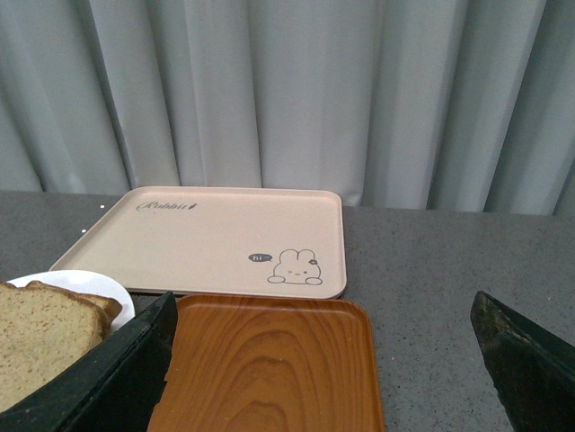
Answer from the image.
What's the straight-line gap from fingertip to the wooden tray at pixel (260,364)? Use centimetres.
27.7 centimetres
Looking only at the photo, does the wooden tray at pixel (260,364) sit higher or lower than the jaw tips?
lower
